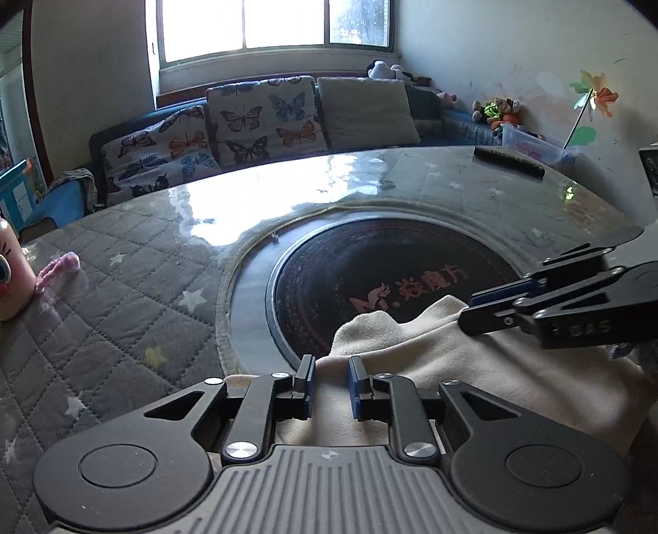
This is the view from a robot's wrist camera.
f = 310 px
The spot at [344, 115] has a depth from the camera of 62.9 inches.
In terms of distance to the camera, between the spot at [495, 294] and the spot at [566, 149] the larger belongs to the spot at [566, 149].
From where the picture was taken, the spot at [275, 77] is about 72.9 inches away.
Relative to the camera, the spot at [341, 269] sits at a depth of 10.4 inches.
